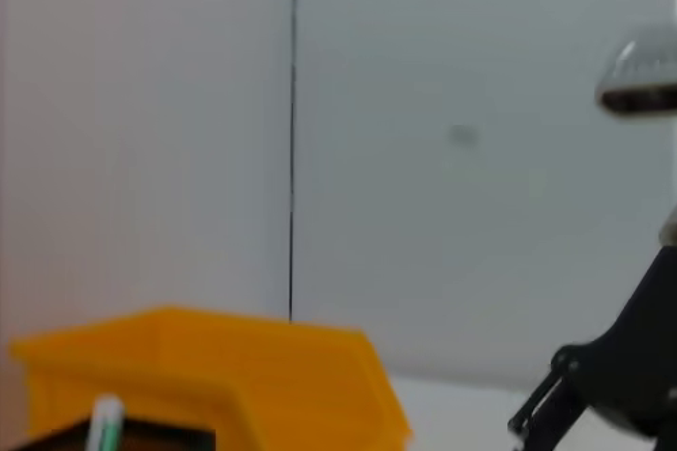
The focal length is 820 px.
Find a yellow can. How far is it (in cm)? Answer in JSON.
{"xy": [235, 371], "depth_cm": 58.9}
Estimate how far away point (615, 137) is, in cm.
80.1
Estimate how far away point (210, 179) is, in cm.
79.4
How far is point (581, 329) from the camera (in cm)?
81.2
